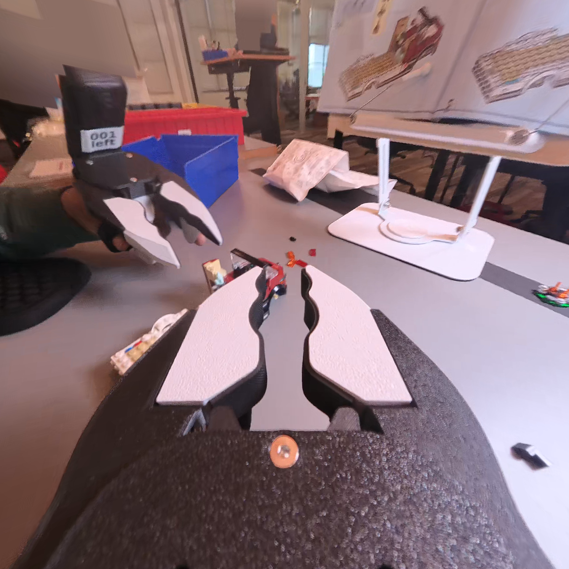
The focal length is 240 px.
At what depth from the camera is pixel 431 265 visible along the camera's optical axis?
32.6cm

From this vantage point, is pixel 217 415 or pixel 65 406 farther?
pixel 65 406

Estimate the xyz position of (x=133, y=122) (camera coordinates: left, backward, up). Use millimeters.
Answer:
(427, -677, 460)

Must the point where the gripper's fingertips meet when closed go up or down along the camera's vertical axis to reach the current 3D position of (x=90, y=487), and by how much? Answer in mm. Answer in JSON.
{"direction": "down", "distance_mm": 49}

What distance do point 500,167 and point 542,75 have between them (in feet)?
5.011

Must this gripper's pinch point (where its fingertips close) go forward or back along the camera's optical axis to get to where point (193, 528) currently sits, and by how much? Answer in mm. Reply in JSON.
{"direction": "back", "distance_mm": 104}

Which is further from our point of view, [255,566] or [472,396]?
[472,396]

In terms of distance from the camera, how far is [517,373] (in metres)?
0.209

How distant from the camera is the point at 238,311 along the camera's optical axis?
0.094 metres

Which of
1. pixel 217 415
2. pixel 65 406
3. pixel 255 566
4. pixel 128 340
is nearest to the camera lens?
pixel 255 566

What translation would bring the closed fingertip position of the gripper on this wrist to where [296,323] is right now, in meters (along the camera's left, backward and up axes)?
(-0.013, -0.112, -0.050)

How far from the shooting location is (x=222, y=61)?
2.830 metres

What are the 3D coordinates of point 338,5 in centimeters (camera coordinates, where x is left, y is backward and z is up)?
(-7.2, -31.6, 36.9)

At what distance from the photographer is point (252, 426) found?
0.180 m

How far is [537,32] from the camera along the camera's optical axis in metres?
0.193

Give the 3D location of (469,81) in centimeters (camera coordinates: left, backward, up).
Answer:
(-17.4, -22.4, 19.0)

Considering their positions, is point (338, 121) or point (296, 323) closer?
point (296, 323)

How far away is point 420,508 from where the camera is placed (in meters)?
0.042

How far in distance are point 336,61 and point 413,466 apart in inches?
18.01

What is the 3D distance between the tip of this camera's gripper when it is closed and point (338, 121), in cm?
33.9

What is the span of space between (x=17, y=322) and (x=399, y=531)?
14.38 inches

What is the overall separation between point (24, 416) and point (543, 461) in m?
0.373

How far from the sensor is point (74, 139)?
0.226 m

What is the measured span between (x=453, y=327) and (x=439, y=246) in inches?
6.50

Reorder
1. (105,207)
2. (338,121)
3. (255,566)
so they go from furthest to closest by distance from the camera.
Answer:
(338,121) → (105,207) → (255,566)

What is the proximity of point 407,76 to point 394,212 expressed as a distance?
0.739ft

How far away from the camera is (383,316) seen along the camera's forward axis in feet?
0.302
